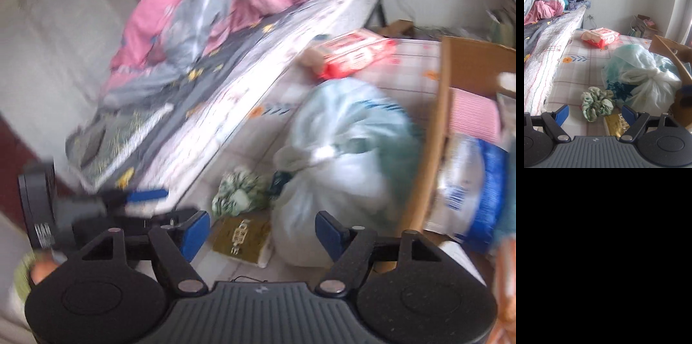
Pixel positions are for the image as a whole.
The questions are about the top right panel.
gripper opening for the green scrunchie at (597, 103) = 7.9 cm
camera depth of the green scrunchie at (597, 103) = 24.2 cm
